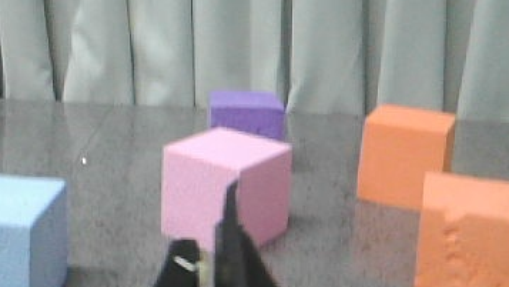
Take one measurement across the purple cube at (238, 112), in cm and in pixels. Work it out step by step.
True span ~ 6.1 cm
Endpoints: (208, 110), (284, 117)
Apparent span = sqrt((284 - 208)**2 + (117 - 110)**2) = 76 px
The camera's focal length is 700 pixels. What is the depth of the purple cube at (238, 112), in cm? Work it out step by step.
Depth = focal length * true span / apparent span = 700 * 6.1 / 76 = 56.2 cm
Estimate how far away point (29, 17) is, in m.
0.767
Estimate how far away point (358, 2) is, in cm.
75.6
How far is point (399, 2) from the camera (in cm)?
74.9
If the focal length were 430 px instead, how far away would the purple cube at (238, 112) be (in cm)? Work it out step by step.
Depth = focal length * true span / apparent span = 430 * 6.1 / 76 = 34.5 cm
